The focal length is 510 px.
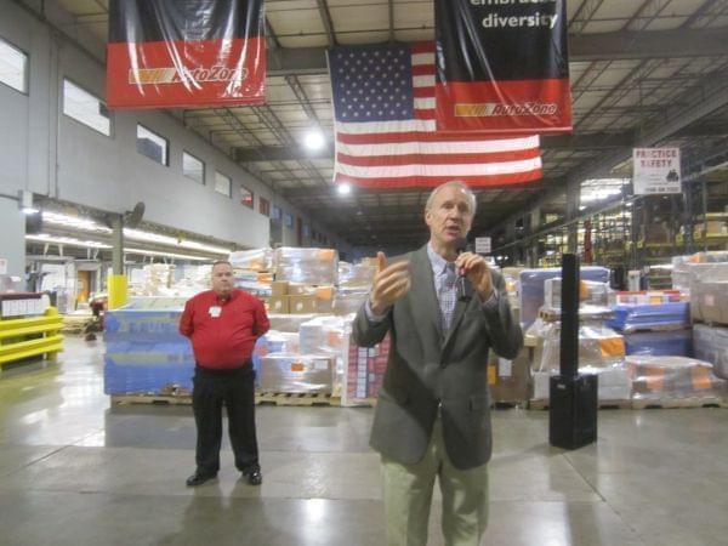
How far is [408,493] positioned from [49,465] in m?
4.17

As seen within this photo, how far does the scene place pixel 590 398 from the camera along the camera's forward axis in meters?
5.29

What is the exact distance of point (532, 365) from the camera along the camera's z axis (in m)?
6.78

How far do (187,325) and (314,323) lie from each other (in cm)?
330

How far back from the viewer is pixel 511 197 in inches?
1118

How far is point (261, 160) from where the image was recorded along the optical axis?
793 inches

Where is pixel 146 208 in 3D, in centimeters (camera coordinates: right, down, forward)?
(-604, -180, 1427)

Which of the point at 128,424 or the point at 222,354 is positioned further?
the point at 128,424

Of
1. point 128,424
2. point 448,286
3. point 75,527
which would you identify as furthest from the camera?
point 128,424

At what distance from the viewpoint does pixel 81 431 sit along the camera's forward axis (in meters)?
5.78

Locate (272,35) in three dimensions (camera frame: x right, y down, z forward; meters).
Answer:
(-1.94, -5.01, 10.88)

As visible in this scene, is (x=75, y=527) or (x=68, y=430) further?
(x=68, y=430)

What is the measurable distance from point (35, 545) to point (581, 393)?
4722mm

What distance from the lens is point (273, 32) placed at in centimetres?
1079

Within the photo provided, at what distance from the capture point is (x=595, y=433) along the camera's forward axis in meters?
5.28

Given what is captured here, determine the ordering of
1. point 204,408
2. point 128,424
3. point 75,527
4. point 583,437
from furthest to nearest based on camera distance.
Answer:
point 128,424 → point 583,437 → point 204,408 → point 75,527

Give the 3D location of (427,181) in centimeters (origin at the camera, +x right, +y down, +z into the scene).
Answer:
(106, -152, 856)

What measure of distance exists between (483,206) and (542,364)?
83.0ft

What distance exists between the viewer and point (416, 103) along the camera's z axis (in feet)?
27.1

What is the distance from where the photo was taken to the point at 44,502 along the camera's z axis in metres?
3.84

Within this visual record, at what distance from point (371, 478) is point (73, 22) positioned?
1159 cm

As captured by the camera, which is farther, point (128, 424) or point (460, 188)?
point (128, 424)

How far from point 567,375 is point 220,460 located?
138 inches
